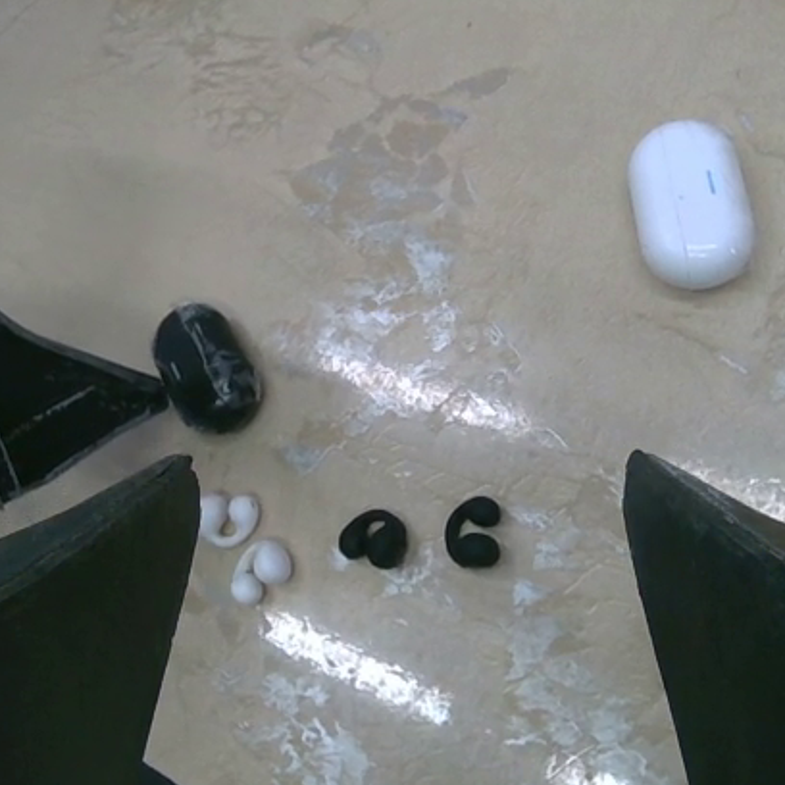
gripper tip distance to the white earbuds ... 19.6 cm.
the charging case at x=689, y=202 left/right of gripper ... Right.
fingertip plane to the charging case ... 13.9 cm.
